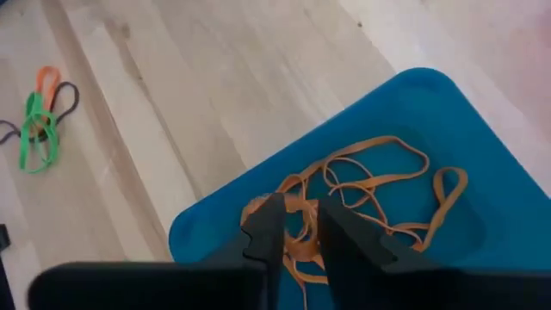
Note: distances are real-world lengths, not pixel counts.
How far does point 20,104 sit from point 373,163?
384mm

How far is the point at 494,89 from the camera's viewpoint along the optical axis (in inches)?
7.72

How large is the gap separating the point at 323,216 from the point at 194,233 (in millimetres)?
112

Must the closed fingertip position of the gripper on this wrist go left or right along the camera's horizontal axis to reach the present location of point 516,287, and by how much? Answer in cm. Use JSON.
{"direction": "right", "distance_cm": 2.0}

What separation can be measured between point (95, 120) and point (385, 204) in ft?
0.936

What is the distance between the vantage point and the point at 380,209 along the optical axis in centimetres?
19.9

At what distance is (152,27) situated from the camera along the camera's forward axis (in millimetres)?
282

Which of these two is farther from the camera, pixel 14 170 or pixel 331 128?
pixel 14 170

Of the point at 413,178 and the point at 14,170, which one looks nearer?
the point at 413,178

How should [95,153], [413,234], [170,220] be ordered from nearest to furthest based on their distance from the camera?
[413,234]
[170,220]
[95,153]

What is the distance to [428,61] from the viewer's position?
0.210 metres

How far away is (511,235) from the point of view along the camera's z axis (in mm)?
170

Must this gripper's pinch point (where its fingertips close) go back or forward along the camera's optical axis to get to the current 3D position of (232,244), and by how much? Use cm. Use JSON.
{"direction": "back", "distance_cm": 4.3}

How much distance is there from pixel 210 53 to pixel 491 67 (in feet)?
0.743

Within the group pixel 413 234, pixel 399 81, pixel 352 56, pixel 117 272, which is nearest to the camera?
pixel 117 272

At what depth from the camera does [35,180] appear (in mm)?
294

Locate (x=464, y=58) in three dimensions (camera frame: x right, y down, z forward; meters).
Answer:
(0.138, -0.072, 0.204)

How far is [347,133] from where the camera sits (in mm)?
203

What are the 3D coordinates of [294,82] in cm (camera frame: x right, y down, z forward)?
(1.5, -6.2, 23.5)

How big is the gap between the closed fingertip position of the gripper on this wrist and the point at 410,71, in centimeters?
10.1

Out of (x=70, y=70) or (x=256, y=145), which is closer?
(x=256, y=145)

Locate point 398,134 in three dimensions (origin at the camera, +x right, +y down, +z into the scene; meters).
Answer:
(0.089, -0.016, 0.204)

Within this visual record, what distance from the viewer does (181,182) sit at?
249mm

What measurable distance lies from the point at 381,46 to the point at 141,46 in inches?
9.07

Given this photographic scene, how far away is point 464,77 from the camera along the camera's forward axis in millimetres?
202

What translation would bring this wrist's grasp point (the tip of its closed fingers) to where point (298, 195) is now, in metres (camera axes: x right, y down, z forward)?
(0.006, 0.012, 0.105)

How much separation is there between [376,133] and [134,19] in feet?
0.879
